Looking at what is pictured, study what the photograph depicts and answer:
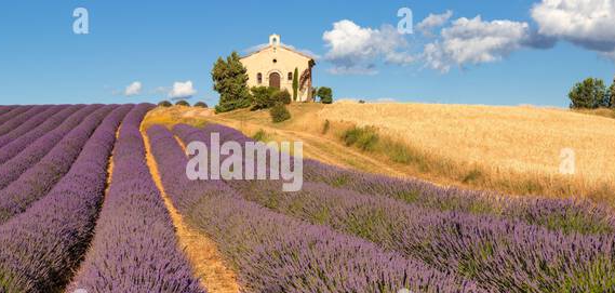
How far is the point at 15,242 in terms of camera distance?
4917mm

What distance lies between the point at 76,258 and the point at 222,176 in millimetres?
5569

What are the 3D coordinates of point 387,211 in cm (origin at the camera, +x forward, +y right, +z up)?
(645, 84, -71)

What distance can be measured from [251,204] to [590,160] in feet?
45.2

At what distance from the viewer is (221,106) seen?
47.2 meters

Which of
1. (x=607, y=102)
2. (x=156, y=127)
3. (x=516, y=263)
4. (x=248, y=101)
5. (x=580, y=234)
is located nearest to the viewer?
(x=516, y=263)

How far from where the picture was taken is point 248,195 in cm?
952

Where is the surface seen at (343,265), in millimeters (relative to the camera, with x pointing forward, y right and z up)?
(3728, 217, -759)

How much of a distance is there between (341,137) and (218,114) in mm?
20855

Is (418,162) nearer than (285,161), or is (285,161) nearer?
(285,161)

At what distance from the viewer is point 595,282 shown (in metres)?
3.54

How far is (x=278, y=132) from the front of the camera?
91.9 feet

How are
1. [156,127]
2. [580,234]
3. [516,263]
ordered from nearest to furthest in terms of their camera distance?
[516,263] < [580,234] < [156,127]

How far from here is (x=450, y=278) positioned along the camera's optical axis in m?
3.47

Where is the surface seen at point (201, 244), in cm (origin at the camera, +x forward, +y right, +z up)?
(722, -134, -124)

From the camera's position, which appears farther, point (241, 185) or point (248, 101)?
point (248, 101)

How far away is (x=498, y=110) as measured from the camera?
49889mm

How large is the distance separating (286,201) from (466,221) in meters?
2.95

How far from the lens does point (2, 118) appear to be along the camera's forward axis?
33.8 m

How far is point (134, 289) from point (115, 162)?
49.7ft

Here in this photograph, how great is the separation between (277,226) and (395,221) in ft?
4.15

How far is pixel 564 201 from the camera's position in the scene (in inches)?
285

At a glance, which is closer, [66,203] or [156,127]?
[66,203]
